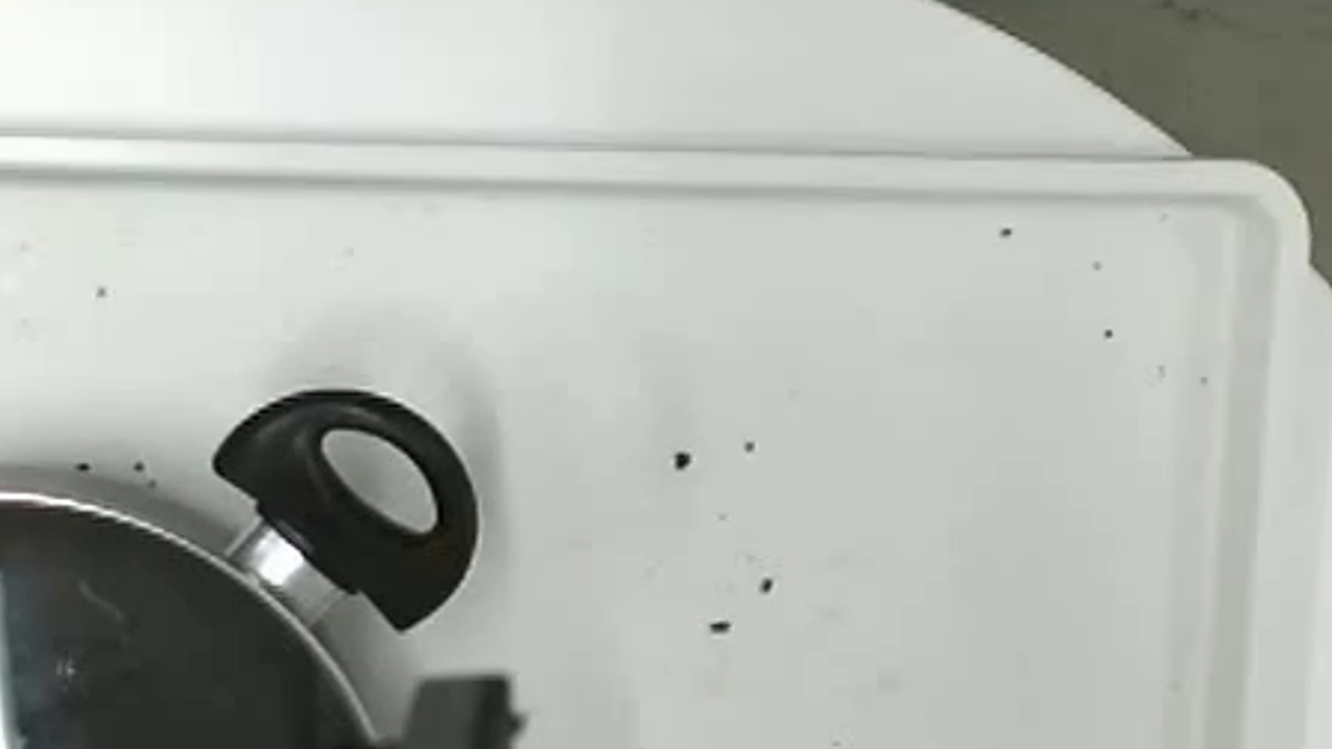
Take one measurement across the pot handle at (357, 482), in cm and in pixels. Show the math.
Real size ~ 8.1 cm
Endpoints: (268, 406), (466, 577)
Size in the image = sqrt((466 - 268)**2 + (577 - 406)**2) = 262 px
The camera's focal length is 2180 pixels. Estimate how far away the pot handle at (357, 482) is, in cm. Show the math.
Distance from the camera = focal length * real size / size in the image = 2180 * 8.1 / 262 = 67.4 cm
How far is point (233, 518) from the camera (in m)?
0.775
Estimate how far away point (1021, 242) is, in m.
0.812
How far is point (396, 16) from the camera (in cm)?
76.8
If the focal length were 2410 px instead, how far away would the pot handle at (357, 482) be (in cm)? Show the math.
Distance from the camera = focal length * real size / size in the image = 2410 * 8.1 / 262 = 74.5 cm
